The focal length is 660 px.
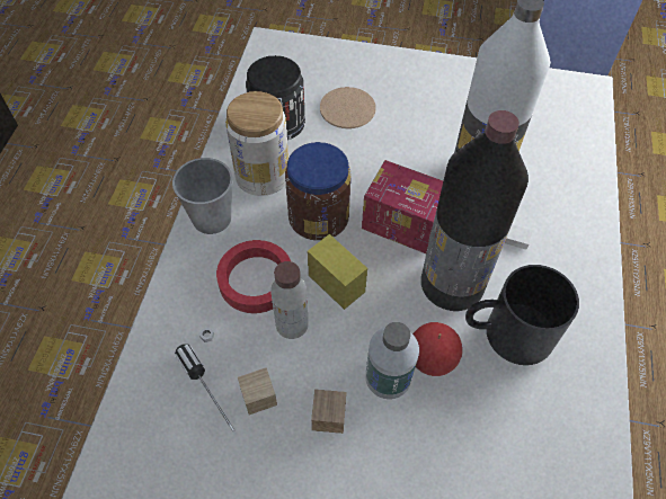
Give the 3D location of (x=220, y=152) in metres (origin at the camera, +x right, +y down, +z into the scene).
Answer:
(-0.176, -0.151, 1.030)

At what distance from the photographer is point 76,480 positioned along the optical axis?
2.476 ft

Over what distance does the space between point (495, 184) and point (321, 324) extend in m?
0.312

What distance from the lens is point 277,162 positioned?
3.055 feet

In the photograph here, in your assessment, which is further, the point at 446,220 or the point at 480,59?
the point at 480,59

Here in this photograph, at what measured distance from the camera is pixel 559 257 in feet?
3.044

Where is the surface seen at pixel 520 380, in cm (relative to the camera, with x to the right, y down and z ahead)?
(23.5, 16.4, 82.6)

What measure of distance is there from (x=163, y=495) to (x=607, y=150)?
817 mm

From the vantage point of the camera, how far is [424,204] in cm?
88.0

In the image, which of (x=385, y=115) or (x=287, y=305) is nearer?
(x=287, y=305)

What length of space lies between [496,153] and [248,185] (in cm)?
41.7

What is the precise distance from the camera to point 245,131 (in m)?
0.869

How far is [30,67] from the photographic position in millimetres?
2432

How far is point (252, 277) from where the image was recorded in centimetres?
90.5

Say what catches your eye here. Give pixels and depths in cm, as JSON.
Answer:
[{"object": "coaster", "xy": [347, 107], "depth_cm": 108.1}, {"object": "box", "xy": [401, 205], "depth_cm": 87.9}, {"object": "jar", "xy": [257, 142], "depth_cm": 88.1}, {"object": "screwdriver", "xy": [195, 370], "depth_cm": 80.8}]

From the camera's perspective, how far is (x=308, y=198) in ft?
2.808

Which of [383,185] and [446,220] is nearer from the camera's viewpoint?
[446,220]

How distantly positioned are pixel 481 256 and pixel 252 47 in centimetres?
62.4
